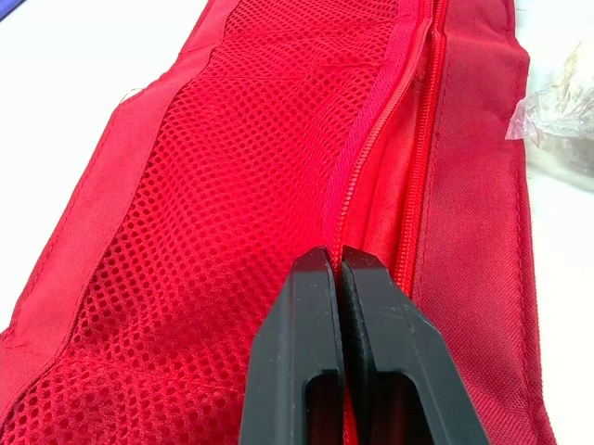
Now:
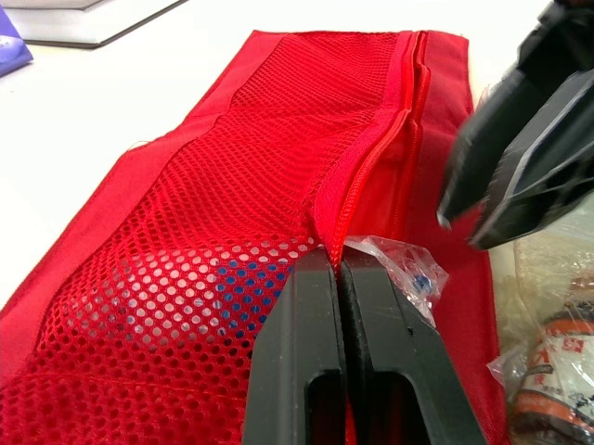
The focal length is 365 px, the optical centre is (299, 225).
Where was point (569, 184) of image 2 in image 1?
out of view
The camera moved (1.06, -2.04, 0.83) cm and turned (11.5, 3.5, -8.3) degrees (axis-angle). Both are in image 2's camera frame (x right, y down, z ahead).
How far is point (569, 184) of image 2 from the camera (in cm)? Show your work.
Match in image 1: out of view, so can't triangulate
Depth ≈ 9.9 cm
